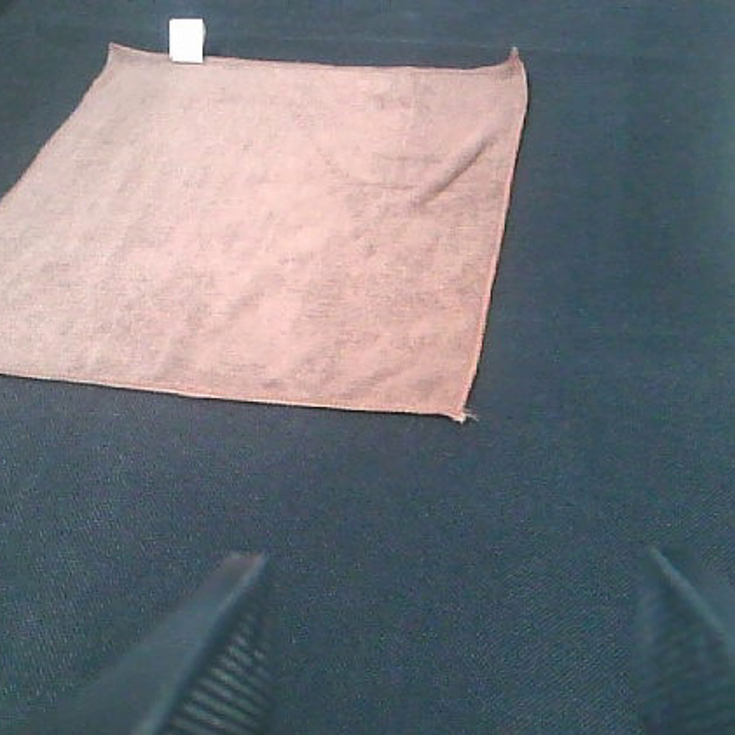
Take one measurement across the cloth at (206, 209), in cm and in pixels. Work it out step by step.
Real size ≈ 32.9 cm
Endpoints: (10, 192), (502, 237)
Apparent size = √((502 - 10)² + (237 - 192)²) = 494 px
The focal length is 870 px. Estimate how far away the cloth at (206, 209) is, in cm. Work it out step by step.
Distance from the camera = focal length × real size / apparent size = 870 × 32.9 / 494 = 57.9 cm
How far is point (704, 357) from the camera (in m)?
0.47
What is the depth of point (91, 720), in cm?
7.7
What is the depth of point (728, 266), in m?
0.51
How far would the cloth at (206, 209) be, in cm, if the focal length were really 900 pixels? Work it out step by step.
Distance from the camera = focal length × real size / apparent size = 900 × 32.9 / 494 = 59.9 cm
